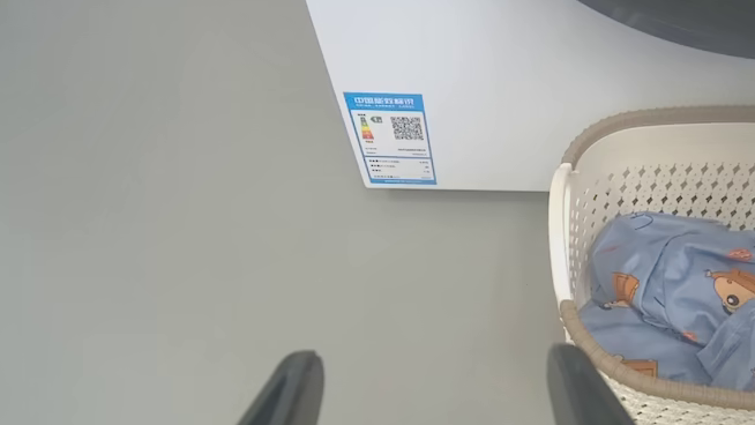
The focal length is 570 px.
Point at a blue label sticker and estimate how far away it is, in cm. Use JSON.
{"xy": [388, 114], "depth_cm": 45.1}
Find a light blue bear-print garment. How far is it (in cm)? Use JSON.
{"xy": [680, 267], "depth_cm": 39.3}
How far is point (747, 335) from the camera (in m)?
0.353
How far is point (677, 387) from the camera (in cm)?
30.1
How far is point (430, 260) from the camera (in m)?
0.508
